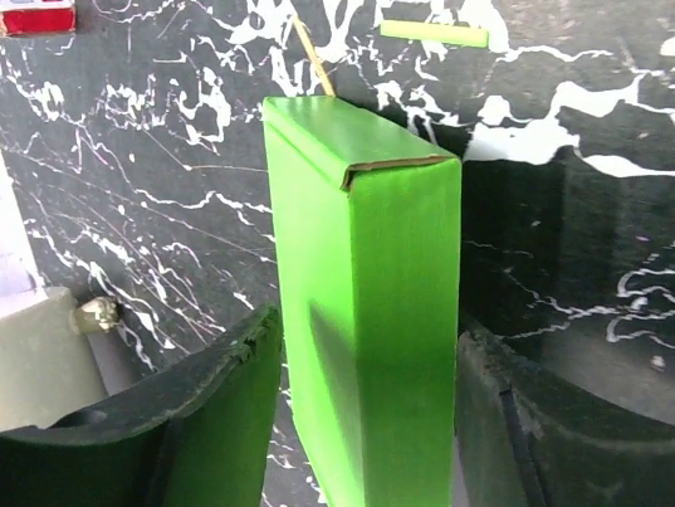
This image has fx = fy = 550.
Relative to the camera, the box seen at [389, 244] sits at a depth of 10.9 cm.
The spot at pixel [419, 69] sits 14.9 cm from the camera.
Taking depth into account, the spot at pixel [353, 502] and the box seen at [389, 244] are 7.5 cm apart.
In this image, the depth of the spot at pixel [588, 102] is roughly 11.9 cm.
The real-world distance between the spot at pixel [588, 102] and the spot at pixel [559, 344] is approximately 6.4 cm.
